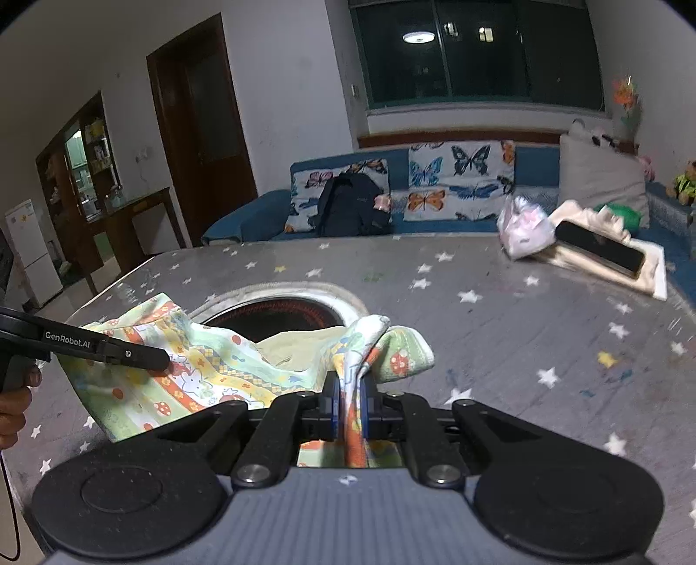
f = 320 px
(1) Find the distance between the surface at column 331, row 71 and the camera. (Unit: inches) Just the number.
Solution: 66.0
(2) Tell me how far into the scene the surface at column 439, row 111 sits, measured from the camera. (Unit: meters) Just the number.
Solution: 2.074
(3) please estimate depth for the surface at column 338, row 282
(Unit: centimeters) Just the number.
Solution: 47.6
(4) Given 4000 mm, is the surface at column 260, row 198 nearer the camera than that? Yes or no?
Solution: yes
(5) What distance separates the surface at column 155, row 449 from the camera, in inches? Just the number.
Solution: 2.2
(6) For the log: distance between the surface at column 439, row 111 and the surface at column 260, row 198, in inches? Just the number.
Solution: 58.3
